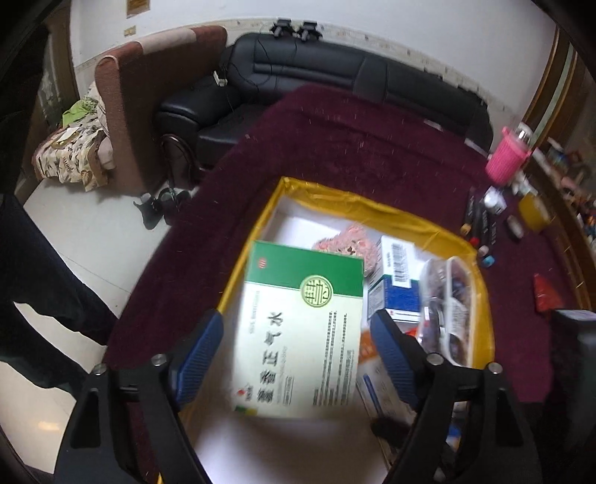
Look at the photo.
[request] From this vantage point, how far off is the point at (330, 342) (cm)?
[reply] 12.8 centimetres
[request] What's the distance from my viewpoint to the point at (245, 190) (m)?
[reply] 0.244 metres
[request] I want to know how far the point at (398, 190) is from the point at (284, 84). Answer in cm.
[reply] 121.5 centimetres
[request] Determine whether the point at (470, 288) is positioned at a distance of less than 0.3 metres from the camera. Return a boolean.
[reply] true
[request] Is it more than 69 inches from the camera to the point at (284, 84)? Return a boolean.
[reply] false
